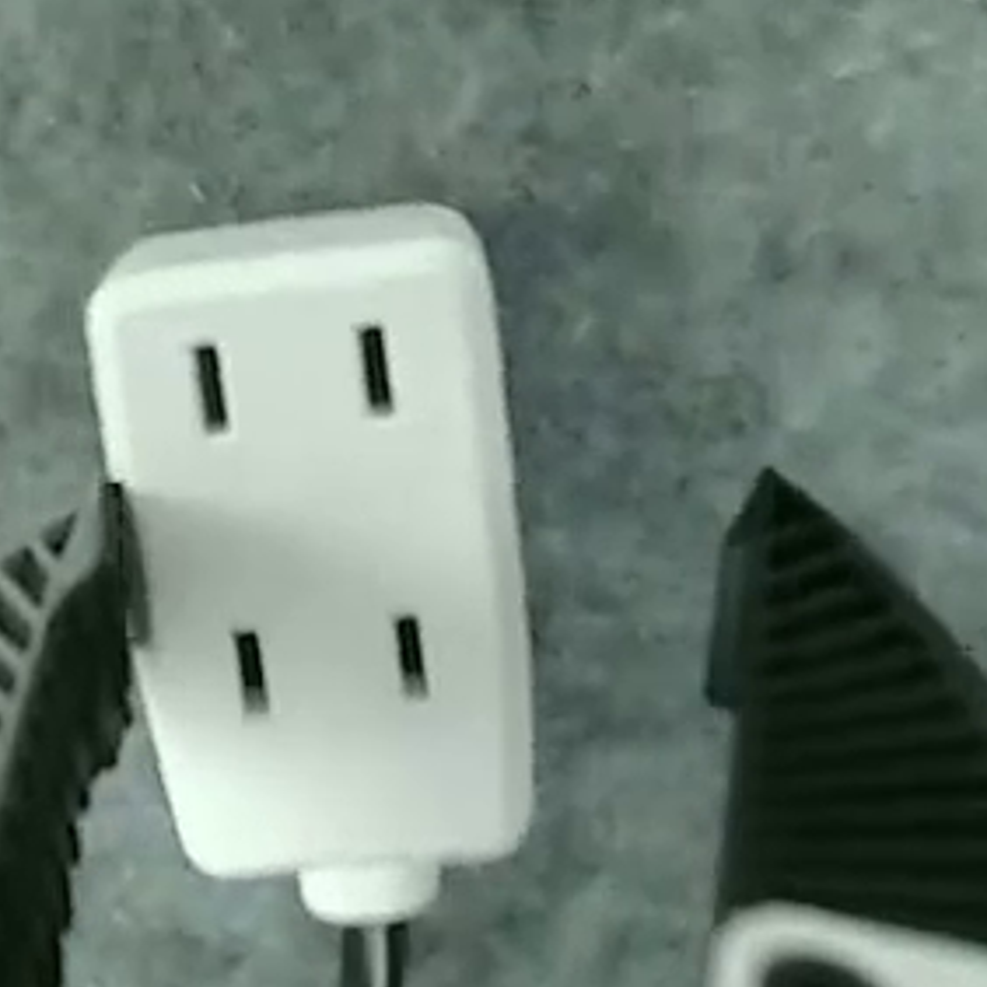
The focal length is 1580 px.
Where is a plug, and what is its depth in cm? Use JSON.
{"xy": [299, 372], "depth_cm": 11.2}
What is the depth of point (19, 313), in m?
0.133
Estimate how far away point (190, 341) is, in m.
0.112
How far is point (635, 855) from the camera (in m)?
0.139
